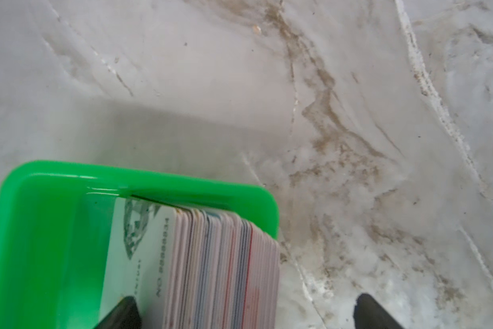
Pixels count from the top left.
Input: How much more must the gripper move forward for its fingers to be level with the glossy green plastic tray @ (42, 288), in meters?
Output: ~0.021 meters.
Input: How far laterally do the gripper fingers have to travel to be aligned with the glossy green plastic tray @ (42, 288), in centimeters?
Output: Left by 9.4 centimeters.
